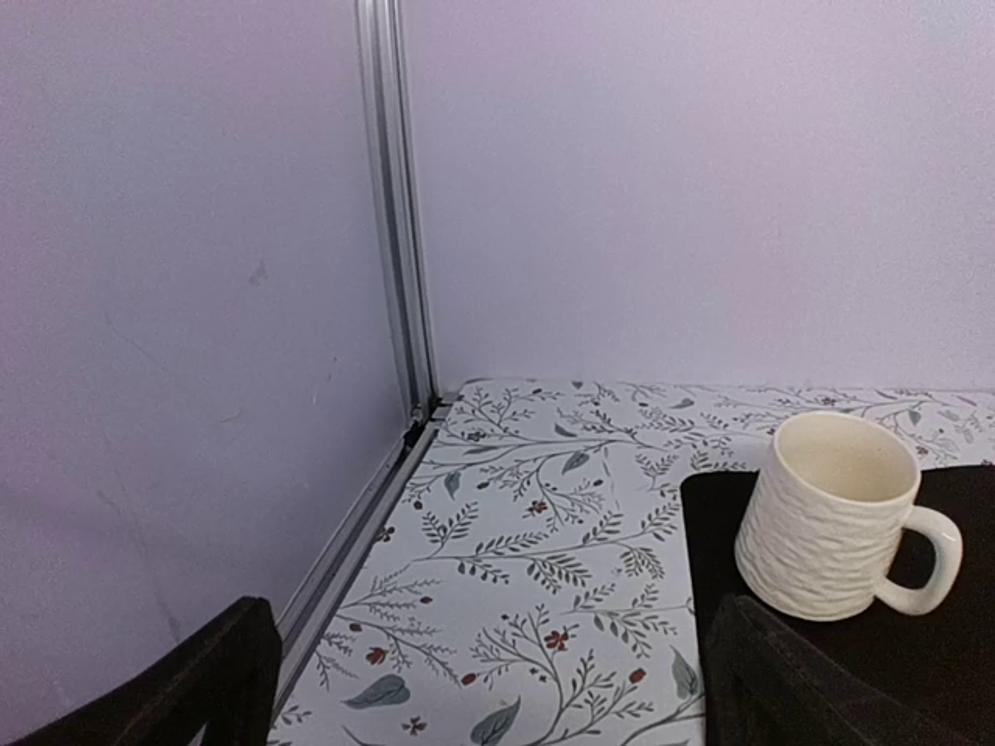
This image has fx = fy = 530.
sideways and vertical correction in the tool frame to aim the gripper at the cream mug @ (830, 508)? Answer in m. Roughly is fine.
right by 0.16 and down by 0.06
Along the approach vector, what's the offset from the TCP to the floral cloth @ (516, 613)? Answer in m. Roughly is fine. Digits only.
0.13
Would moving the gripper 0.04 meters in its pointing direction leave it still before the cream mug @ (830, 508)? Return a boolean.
true
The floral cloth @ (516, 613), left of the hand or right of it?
right
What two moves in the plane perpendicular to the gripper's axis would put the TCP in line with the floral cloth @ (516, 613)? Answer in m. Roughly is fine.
right by 0.01 and down by 0.15
